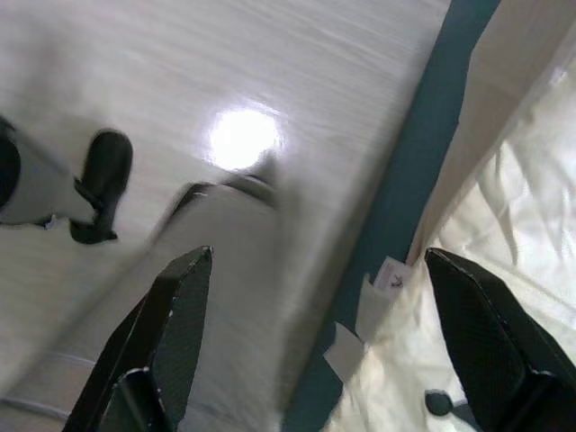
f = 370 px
What's the distance to pixel (163, 326) from the camera position?
Options: 0.037 m | 0.075 m
Answer:
0.075 m
What's the distance to pixel (155, 418) from the camera position?
Options: 0.073 m | 0.047 m | 0.019 m | 0.030 m
Answer:
0.073 m
Which one is closer up, the crumpled cream blanket at (533, 243) or pixel (49, 220)?
Options: the crumpled cream blanket at (533, 243) | pixel (49, 220)
Answer:
the crumpled cream blanket at (533, 243)
More than 1 m between the camera and pixel (323, 223)?
Options: Yes | No
Answer:
No
Estimate the distance between the camera and pixel (345, 223).
Options: 0.359 m | 0.639 m
Answer:
0.639 m
From the camera, how far is pixel (301, 173)?
Options: 2.733 m | 0.625 m | 1.307 m
Answer:
0.625 m
Pixel (496, 353) — depth?
Options: 0.017 m | 0.077 m | 0.036 m
Answer:
0.077 m
Calculate the distance from pixel (49, 220) to the crumpled cream blanket at (533, 243).
Options: 0.696 m | 1.182 m | 0.241 m | 0.410 m
Answer:
0.410 m
